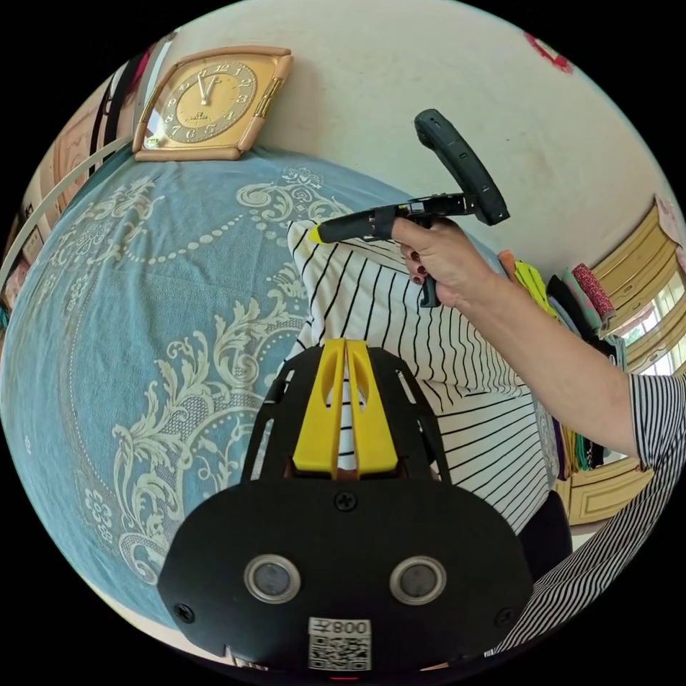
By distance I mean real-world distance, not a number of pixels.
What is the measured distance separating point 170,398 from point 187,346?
6.9cm

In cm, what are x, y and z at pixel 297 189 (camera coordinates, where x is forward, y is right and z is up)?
(44.8, -12.2, 41.4)

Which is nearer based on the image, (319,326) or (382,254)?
(319,326)

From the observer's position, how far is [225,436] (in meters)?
0.193

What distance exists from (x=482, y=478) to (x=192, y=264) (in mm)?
653

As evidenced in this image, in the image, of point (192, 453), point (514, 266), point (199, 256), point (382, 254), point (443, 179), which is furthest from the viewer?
point (514, 266)

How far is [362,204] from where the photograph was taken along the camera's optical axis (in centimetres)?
53.0

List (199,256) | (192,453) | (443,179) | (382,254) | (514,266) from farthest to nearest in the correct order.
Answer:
(514,266)
(443,179)
(382,254)
(199,256)
(192,453)

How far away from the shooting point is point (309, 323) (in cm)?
29.2

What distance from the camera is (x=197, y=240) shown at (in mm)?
279

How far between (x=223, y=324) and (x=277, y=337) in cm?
7.7

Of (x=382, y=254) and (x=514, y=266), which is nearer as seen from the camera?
(x=382, y=254)

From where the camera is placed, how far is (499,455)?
0.326 meters

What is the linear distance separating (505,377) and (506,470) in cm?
24.0

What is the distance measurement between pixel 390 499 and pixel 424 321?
36.6 cm

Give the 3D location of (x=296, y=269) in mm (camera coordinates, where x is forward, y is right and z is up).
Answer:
(334, -81, 127)

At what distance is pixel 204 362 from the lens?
216mm

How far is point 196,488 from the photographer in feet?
0.496

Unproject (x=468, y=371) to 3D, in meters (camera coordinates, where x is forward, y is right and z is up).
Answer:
(0.371, 0.261, -0.058)

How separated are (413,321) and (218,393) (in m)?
0.334

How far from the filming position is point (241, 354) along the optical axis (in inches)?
9.43

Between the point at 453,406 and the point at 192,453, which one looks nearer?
the point at 192,453

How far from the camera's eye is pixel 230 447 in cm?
18.9
